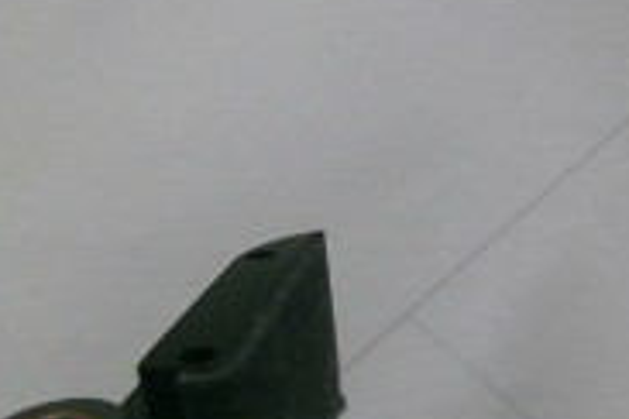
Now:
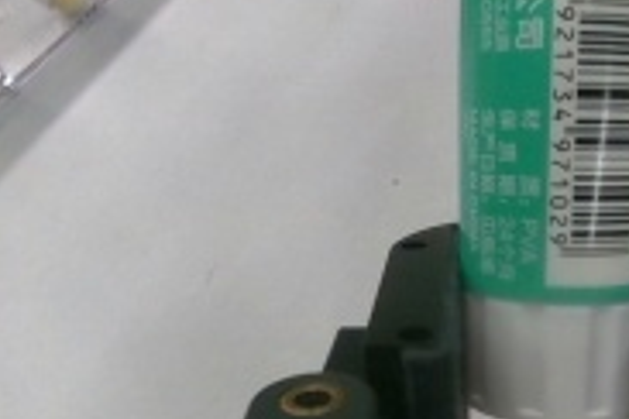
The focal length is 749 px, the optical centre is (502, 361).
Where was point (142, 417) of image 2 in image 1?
[484, 13]
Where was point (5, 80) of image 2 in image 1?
out of view
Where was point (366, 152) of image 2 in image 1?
out of view
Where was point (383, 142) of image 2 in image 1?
out of view
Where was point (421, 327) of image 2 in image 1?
on the gripper
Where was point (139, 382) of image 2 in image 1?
out of view
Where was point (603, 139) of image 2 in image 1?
out of view
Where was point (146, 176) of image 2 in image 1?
out of view
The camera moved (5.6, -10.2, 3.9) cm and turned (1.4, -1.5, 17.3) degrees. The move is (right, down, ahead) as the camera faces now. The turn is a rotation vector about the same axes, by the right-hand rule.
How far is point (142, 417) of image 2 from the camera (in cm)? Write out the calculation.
Same point in image 1: (484, 13)
Lens distortion: small
Corrected for the turn = (484, 13) rotated by (-1.4, 1.5, -17.3) degrees = (405, 53)
Shift in y = 53 - 417 = -364 px
Pixels from centre = 53 - 361 = -308 px
Depth = (focal length × move down - pixels from centre × move ahead) / shift = (749 × (-10.2) - (-308) × 3.9) / (-364) = (-7639.8 - (-1201.2)) / (-364) = -6438.6 / (-364) = 17.7 cm
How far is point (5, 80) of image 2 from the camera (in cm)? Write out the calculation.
Same point in image 1: out of view, so can't triangulate
Estimated depth ≈ 22.7 cm
